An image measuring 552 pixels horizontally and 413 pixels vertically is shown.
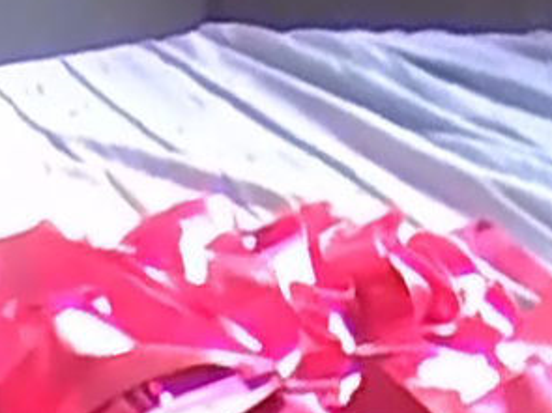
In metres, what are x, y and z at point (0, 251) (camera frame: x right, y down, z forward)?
(-0.100, 0.016, 0.528)

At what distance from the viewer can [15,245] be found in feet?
1.71

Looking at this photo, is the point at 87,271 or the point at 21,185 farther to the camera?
the point at 21,185

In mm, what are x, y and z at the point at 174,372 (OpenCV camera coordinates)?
(-28, 47, 408)

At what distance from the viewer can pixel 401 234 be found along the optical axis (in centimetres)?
66.8

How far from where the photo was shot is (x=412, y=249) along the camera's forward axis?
67.5 centimetres

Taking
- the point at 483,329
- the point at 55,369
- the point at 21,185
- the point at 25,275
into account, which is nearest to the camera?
the point at 55,369

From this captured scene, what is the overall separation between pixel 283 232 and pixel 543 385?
19.7cm

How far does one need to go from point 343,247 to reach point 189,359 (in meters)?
0.23

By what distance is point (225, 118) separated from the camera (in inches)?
41.01

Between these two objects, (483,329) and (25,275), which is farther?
(483,329)

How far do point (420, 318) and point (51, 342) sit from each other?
0.23 metres

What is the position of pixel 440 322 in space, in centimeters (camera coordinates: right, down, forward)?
(6.9, 4.8, 61.3)

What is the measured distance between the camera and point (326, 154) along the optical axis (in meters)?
1.06

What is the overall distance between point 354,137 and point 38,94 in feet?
0.78

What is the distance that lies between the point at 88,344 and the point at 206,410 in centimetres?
5.1

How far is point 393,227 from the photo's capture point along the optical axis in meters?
0.66

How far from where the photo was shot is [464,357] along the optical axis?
0.63 metres

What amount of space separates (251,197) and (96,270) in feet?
1.31

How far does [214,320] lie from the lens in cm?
46.7

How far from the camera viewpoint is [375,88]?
46.31 inches

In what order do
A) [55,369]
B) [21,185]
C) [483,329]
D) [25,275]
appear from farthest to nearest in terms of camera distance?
[21,185] > [483,329] > [25,275] > [55,369]

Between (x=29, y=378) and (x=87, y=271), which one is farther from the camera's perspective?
(x=87, y=271)
